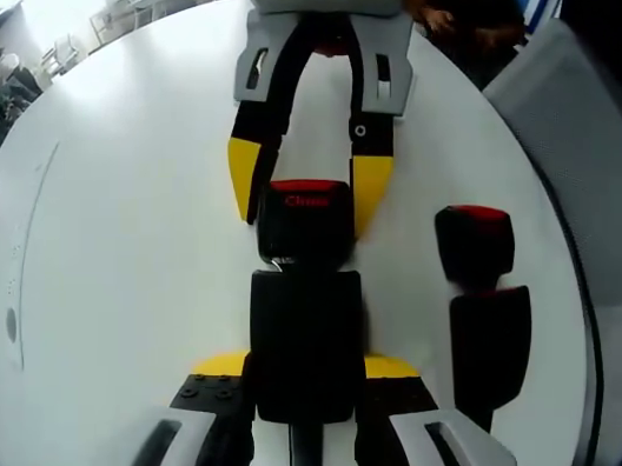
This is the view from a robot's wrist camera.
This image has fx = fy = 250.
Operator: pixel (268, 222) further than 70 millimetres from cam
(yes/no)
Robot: Yes.
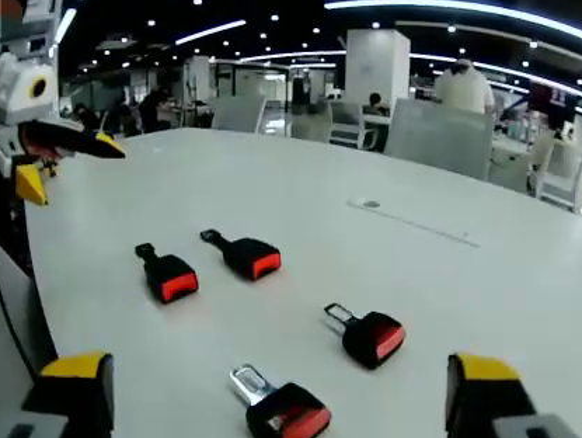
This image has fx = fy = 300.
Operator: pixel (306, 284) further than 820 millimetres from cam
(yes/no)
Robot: No.
